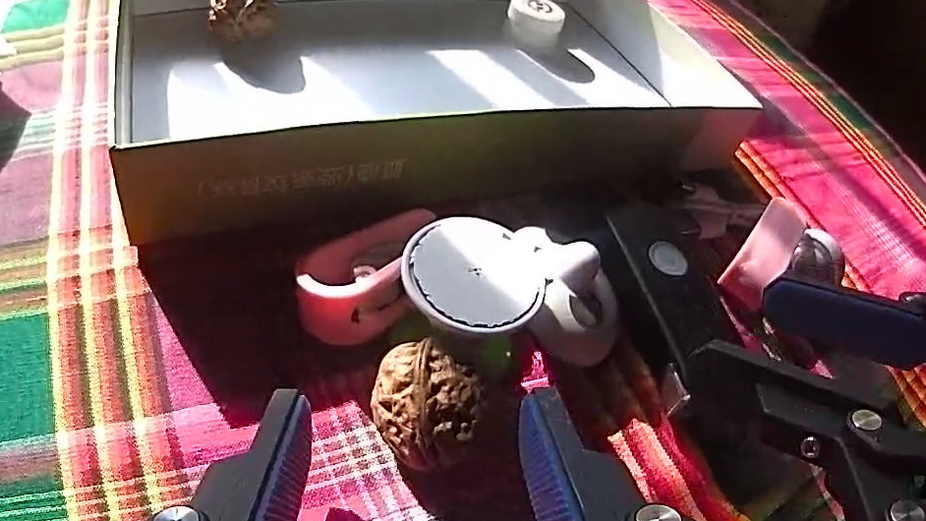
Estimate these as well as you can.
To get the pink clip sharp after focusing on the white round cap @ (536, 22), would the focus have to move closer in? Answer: yes
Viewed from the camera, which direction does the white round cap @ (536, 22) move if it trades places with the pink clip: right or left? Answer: left
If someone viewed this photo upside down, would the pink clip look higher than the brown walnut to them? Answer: no
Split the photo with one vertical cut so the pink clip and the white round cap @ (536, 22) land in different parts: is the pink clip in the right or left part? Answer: left
